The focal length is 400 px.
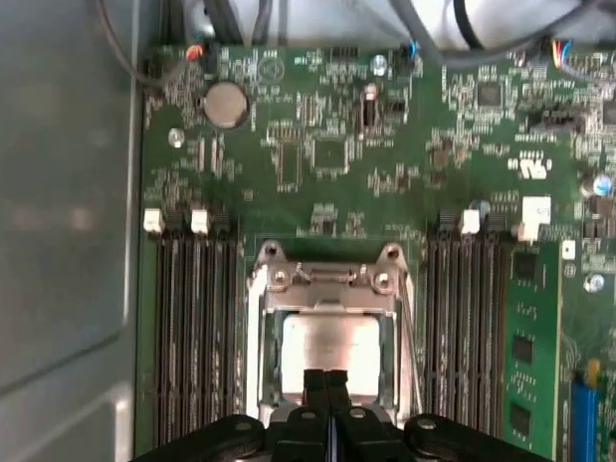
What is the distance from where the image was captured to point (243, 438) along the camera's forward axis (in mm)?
99

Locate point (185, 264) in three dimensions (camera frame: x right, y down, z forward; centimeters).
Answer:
(-5.6, 1.5, 18.1)

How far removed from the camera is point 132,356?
0.598ft

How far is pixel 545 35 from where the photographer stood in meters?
0.173

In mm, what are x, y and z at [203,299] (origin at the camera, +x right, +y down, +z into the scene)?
(-48, 31, 181)

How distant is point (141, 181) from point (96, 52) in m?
0.058

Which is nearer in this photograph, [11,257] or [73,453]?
[11,257]

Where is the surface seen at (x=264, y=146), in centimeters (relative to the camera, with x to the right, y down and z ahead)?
(-2.0, -3.9, 18.5)

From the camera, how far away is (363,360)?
0.173 m

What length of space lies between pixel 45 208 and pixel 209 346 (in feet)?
0.300

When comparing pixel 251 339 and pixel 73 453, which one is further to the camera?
pixel 251 339

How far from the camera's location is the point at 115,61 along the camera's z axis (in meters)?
0.165

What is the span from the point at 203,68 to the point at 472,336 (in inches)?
6.88

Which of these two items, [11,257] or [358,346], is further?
[358,346]

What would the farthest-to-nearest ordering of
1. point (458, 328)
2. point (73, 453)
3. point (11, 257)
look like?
point (458, 328)
point (73, 453)
point (11, 257)

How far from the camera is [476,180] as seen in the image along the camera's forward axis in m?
0.183

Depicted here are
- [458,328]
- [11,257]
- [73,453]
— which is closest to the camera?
[11,257]

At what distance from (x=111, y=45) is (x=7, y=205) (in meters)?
0.079

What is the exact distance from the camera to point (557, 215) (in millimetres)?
182

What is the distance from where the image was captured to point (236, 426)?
4.13 inches

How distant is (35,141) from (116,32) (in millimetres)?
73

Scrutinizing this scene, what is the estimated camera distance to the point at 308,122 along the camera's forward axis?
185 millimetres

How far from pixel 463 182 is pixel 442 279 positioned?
1.80 inches
